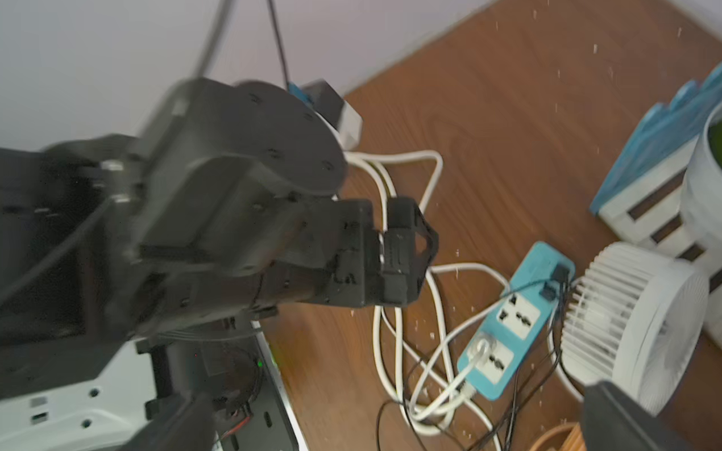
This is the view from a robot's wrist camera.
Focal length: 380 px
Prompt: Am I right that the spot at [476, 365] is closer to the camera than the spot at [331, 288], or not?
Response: no

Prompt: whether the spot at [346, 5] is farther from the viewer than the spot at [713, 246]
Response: yes

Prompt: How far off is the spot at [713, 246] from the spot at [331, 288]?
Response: about 382 mm

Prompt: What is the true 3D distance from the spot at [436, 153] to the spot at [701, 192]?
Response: about 271 mm

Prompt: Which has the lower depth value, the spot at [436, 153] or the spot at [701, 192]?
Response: the spot at [701, 192]

